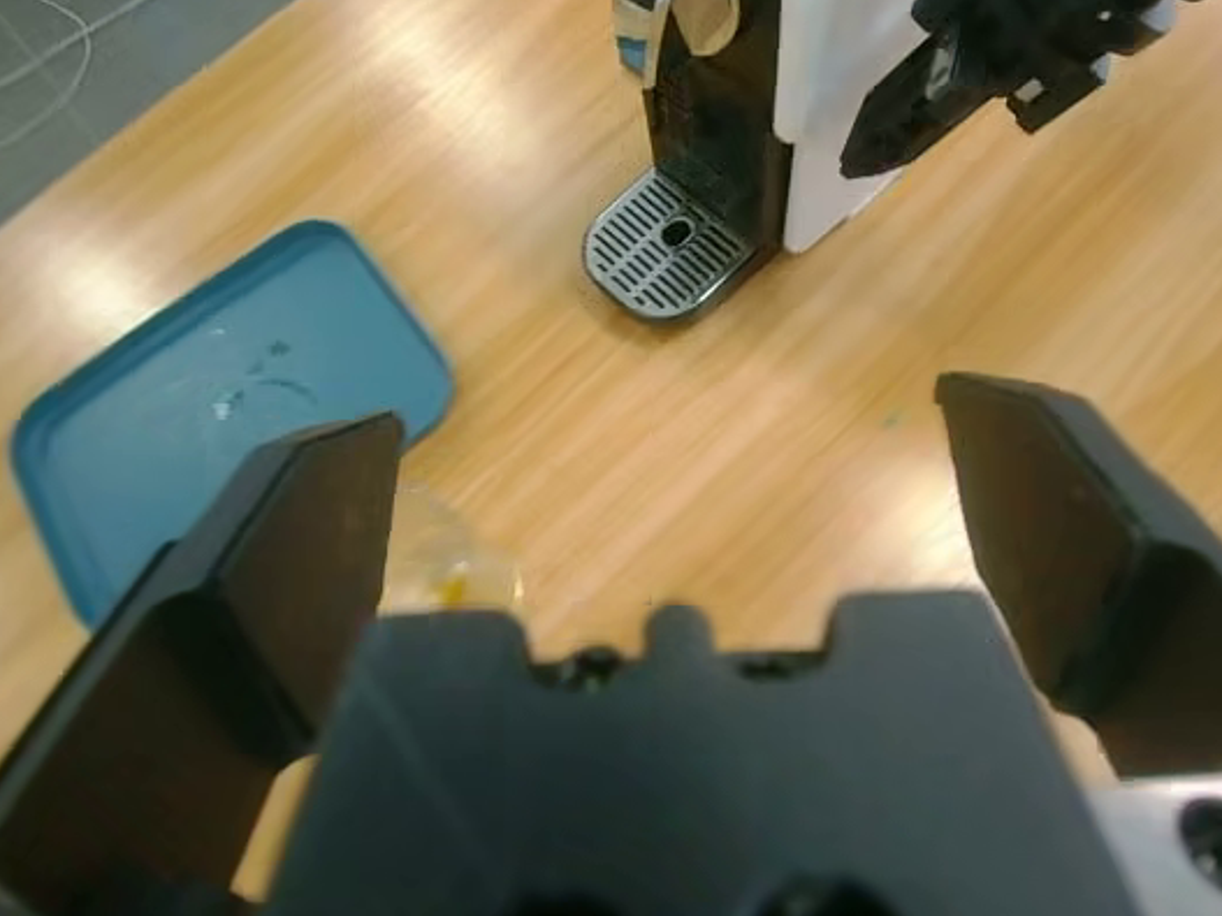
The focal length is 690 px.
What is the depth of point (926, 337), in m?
0.384
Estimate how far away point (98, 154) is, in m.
0.470
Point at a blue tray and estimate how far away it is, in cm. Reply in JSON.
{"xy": [293, 339], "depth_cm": 41.5}
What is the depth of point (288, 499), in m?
0.086
